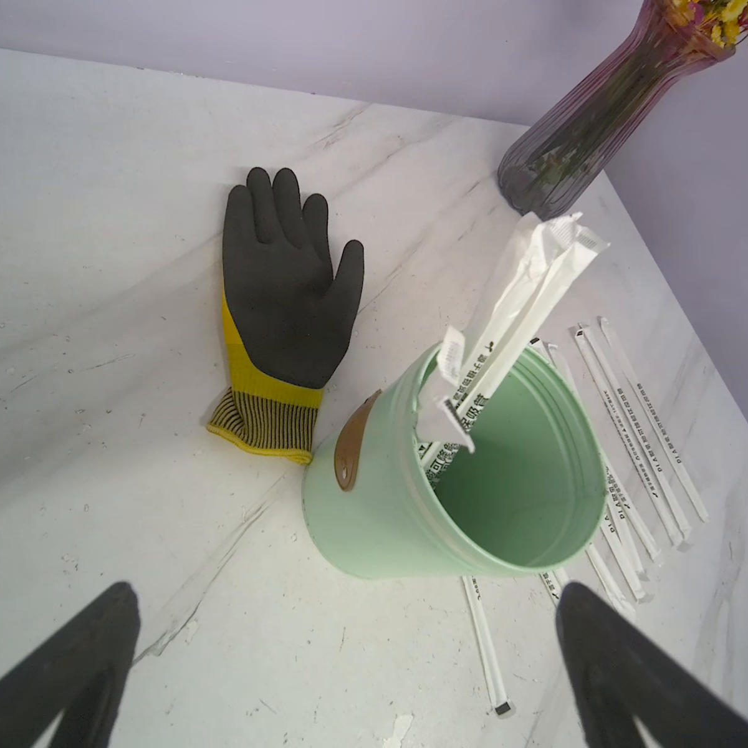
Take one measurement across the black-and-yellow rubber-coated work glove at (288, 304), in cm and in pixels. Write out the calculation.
True size ≈ 22.3 cm
Endpoints: (276, 455), (298, 186)
Size in pixels = √((298 − 276)² + (455 − 186)²) = 270 px
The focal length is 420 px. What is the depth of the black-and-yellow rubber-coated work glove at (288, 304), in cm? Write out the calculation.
Depth = focal length × true size / size in pixels = 420 × 22.3 / 270 = 34.7 cm
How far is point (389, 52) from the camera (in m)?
0.478
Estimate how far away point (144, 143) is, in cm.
35.4
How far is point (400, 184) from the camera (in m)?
0.466
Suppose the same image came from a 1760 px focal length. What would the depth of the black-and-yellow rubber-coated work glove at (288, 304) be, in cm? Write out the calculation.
Depth = focal length × true size / size in pixels = 1760 × 22.3 / 270 = 145.4 cm
